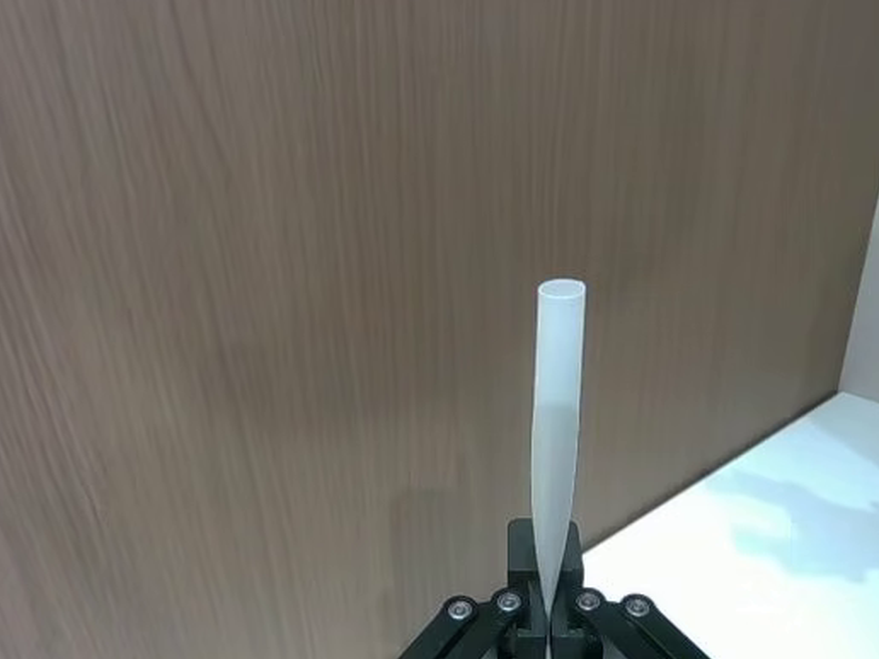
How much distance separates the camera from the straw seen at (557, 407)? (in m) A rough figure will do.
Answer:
0.14 metres.
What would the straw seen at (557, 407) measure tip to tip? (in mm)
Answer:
73 millimetres.
